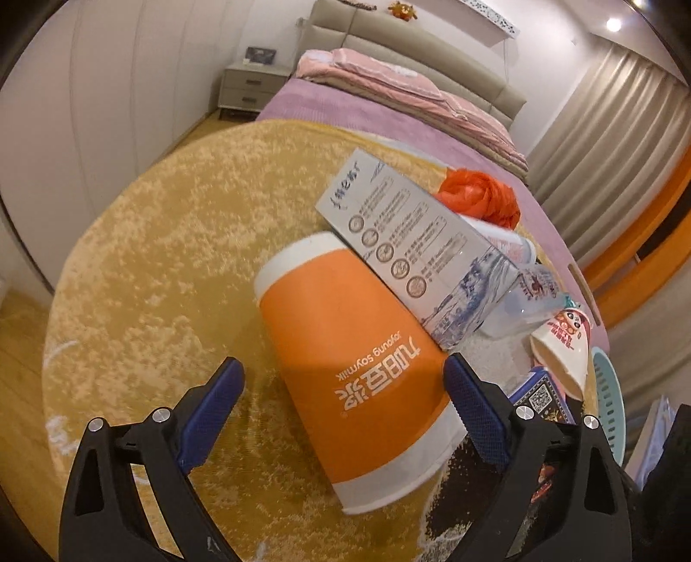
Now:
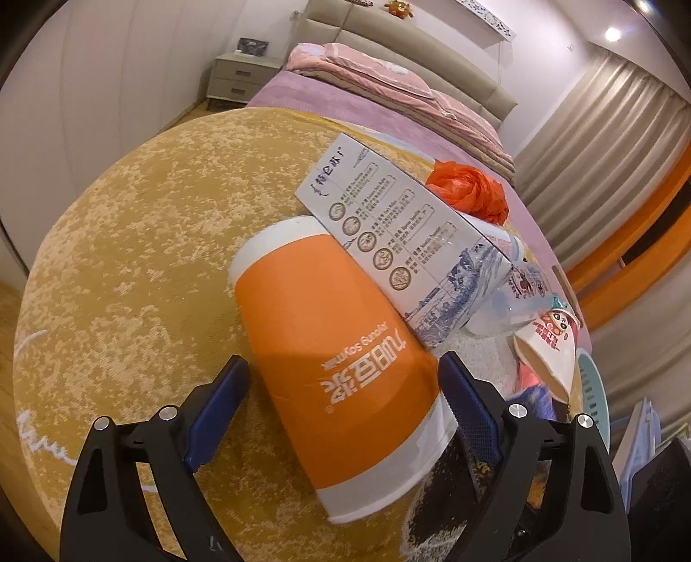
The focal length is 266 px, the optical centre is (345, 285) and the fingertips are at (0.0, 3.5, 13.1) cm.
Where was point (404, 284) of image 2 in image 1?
[420, 292]
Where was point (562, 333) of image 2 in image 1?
[575, 332]
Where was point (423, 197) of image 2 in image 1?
[435, 210]
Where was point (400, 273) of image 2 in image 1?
[417, 282]
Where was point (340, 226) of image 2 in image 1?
[360, 238]
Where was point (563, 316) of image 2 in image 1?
[576, 315]
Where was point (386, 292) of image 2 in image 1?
[404, 300]
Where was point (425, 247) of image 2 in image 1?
[438, 257]
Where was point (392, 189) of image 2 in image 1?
[407, 202]
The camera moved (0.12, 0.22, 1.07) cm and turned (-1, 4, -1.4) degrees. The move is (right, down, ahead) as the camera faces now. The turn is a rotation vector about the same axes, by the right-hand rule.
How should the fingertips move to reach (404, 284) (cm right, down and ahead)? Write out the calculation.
Same point in image 1: (420, 292)
Lens distortion: small
With the camera's turn undone = (420, 292) rotated by (1, -4, 1.4) degrees = (400, 289)
Shift in y = 289 - 284 = 5 px, too small to triangulate
Depth by eye: about 12.0 cm
Right of the camera = (x - centre x) * depth / focal length = (404 - 345) * 12.0 / 266 = 2.7 cm
Down from the camera = (y - centre y) * depth / focal length = (284 - 285) * 12.0 / 266 = 0.0 cm
From the fingertips = (right, down, depth) - fingertips = (2.7, 0.0, 12.0) - (0.0, 3.5, 13.1) = (2.7, -3.5, -1.1) cm
Would the fingertips close on that exact spot? no
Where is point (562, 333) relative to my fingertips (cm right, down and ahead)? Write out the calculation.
Same point in image 1: (575, 332)
Lens distortion: too large to triangulate
Depth by eye: about 18.6 cm
Right of the camera: about 20.5 cm
Down from the camera: about 4.4 cm
From the fingertips = (right, down, depth) - fingertips = (20.5, 4.4, 18.6) - (0.0, 3.5, 13.1) = (20.5, 0.9, 5.5) cm
Would the fingertips close on that exact spot? no
